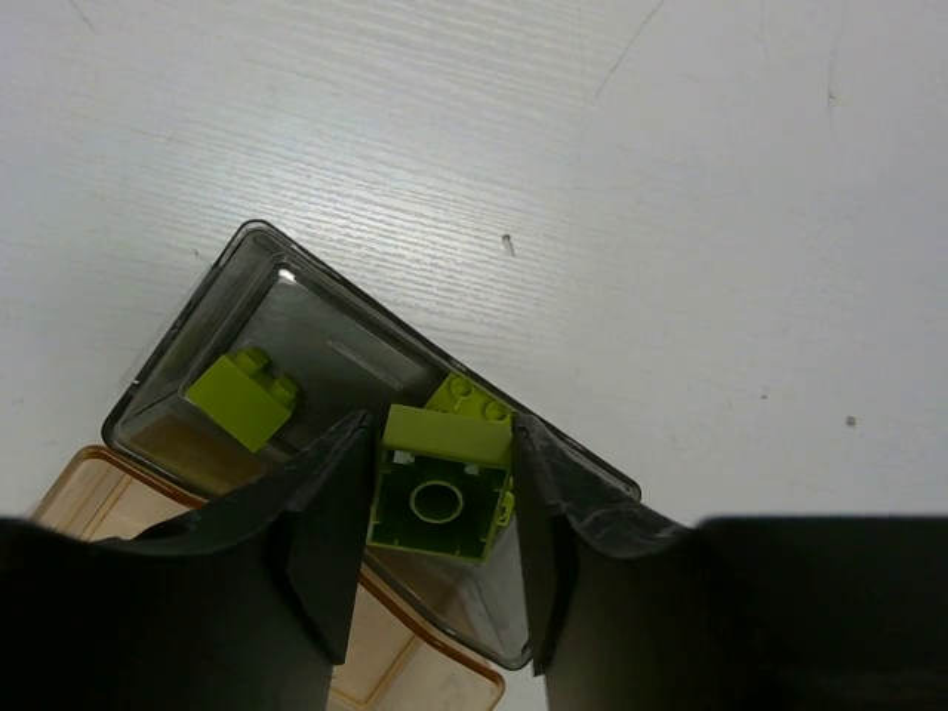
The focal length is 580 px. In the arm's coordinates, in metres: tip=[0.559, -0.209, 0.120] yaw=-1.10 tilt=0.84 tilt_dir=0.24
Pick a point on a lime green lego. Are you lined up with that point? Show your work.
Lime green lego: at (252, 403)
Going straight down, the gripper lands at: (442, 426)
Offset right in the picture ≈ -0.054 m
Offset up in the picture ≈ -0.003 m
Picture right, in the arm's axes = (cos(yaw), sin(yaw)) = (cos(-1.10), sin(-1.10)) = (0.454, -0.891)
Picture up, in the arm's axes = (-sin(yaw), cos(yaw)) = (0.891, 0.454)
Move = offset right × picture right + offset up × picture up = -0.054 × (0.454, -0.891) + (-0.003) × (0.891, 0.454) = (-0.027, 0.047) m
Goal = tip + move = (0.559, -0.209) + (-0.027, 0.047) = (0.532, -0.162) m
Distance to move = √((-0.027)² + 0.047²) = 0.054 m
Lined up (within 0.02 m)? 0.054 ≥ 0.02, so no
